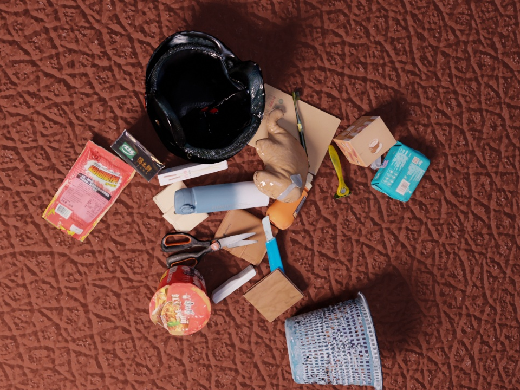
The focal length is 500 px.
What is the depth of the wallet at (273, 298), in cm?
121.3
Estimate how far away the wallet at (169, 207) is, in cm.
117.0
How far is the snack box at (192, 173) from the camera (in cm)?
113.1
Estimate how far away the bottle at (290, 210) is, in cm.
118.4
